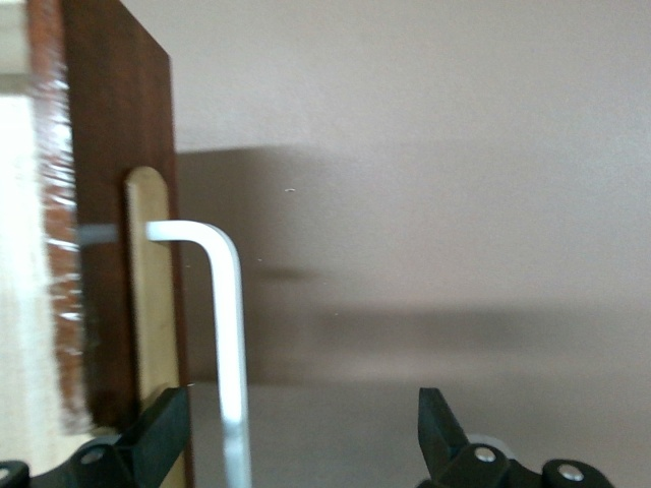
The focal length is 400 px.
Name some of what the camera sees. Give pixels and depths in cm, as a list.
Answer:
- white handle (230,336): 15.6 cm

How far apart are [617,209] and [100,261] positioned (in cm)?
31.1

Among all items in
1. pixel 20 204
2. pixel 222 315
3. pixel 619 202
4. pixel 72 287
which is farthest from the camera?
pixel 619 202

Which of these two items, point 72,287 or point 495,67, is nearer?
point 72,287

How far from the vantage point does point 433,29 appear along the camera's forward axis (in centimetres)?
27.3

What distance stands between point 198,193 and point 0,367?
15.6 centimetres

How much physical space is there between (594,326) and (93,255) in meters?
0.31

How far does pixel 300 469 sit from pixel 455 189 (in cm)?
23.7

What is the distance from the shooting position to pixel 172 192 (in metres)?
0.17

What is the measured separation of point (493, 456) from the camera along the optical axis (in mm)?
101

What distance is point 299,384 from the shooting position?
0.964ft

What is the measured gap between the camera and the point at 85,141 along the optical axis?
0.12 m

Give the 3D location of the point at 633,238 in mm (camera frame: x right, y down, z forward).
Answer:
(211, -7, 271)

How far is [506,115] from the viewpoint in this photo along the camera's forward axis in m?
0.27

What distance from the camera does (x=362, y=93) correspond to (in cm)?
28.0

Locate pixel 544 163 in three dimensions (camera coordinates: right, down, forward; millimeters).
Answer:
(150, -59, 273)

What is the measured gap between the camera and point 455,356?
28.4cm

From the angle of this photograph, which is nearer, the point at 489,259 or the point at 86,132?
the point at 86,132
